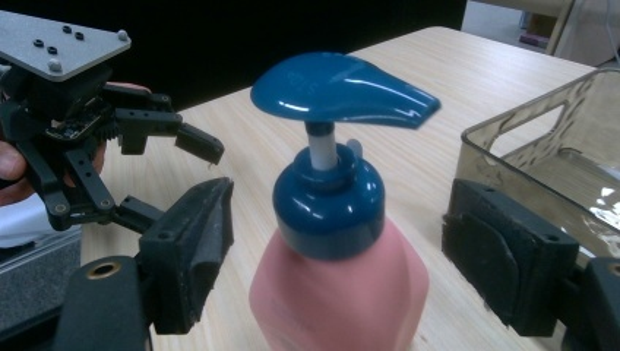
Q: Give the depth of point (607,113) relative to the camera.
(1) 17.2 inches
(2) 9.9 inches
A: (2) 9.9 inches
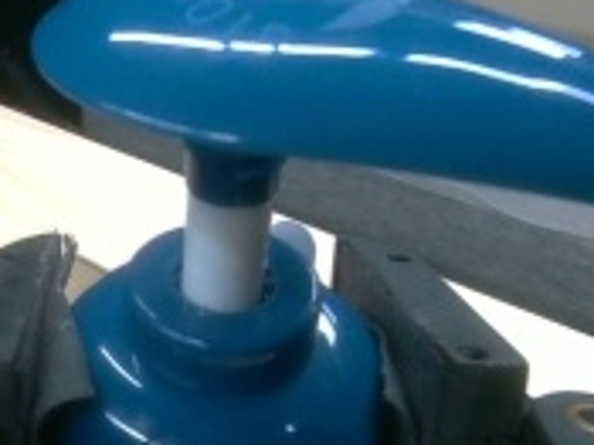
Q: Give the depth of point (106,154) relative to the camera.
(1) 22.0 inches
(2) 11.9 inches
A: (1) 22.0 inches
